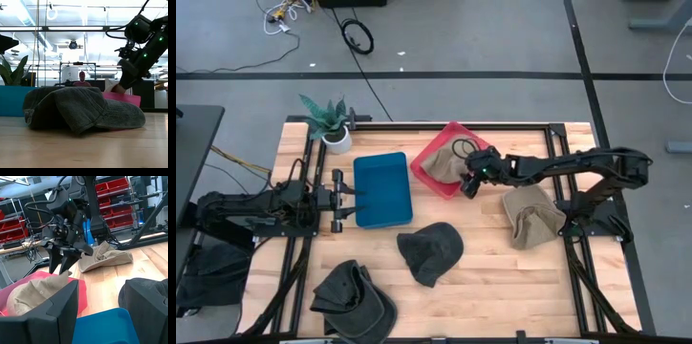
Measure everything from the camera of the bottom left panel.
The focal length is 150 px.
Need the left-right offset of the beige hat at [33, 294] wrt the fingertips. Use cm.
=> From here, 14.5 cm left.
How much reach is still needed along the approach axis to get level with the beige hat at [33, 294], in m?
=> Looks like 0.218 m.
